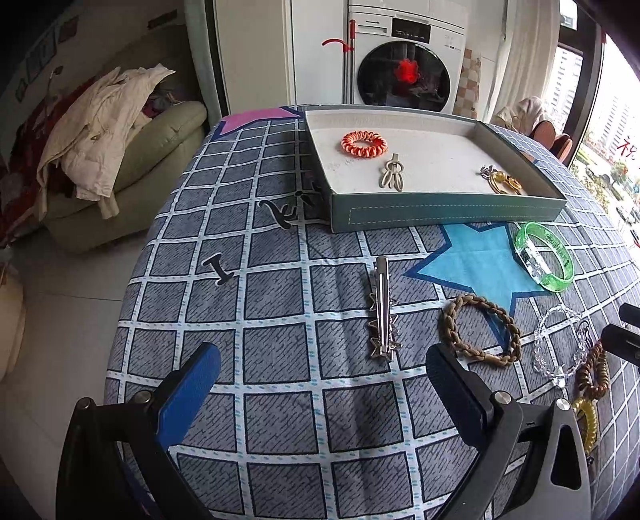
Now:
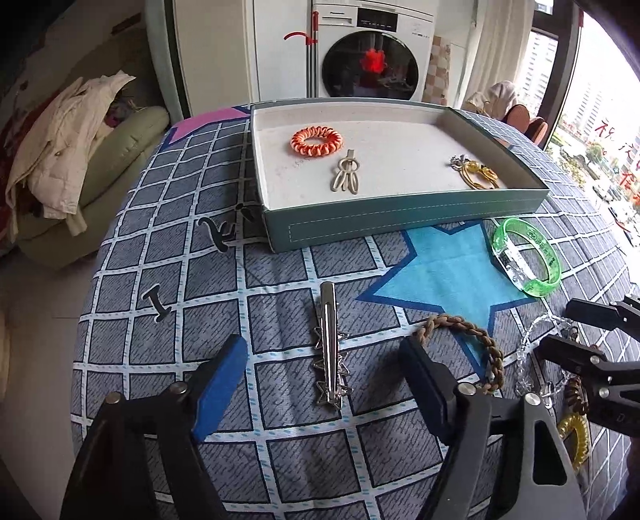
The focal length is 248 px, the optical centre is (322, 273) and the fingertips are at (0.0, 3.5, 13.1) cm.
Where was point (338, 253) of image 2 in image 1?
[387, 238]
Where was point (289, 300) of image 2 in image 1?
[347, 271]
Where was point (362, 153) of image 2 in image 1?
[405, 157]
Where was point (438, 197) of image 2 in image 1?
[469, 197]
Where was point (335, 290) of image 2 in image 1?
[388, 265]
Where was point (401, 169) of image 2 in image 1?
[438, 174]
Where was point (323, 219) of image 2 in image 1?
[378, 206]
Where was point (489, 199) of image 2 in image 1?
[513, 203]
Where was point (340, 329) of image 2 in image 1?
[390, 297]
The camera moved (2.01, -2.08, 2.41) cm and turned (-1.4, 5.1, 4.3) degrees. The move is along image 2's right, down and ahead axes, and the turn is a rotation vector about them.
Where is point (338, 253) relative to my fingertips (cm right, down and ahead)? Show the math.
In image 1: (387, 238)
Lens distortion: too large to triangulate
Depth by eye ≈ 15.6 cm
Right of the camera = (x - centre x) * depth / focal length = (338 - 322) * 15.6 / 248 = 1.0 cm
Down from the camera = (y - centre y) * depth / focal length = (253 - 273) * 15.6 / 248 = -1.3 cm
Offset = (right, down, depth) - fingertips = (1.0, -1.3, 15.6) - (0.0, 3.5, 13.1) = (1.0, -4.8, 2.5) cm
Between the fingers? no
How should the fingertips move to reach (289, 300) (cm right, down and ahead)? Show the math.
In image 1: (347, 271)
Lens distortion: small
Without the rotation = (347, 271) rotated by (1.4, -5.1, -4.3) degrees = (324, 264)
Parallax in y = 264 - 300 = -36 px
Pixels from centre = 264 - 273 = -9 px
Depth = (focal length * move down - pixels from centre * move ahead) / parallax = (248 * (-2.08) - (-9) * 2.41) / (-36) = (-515.84 - (-21.69)) / (-36) = -494.15 / (-36) = 13.7 cm
Right of the camera = (x - centre x) * depth / focal length = (289 - 322) * 13.7 / 248 = -1.8 cm
Down from the camera = (y - centre y) * depth / focal length = (300 - 273) * 13.7 / 248 = 1.5 cm
Offset = (right, down, depth) - fingertips = (-1.8, 1.5, 13.7) - (0.0, 3.5, 13.1) = (-1.8, -2.0, 0.6) cm
Between the fingers? maybe
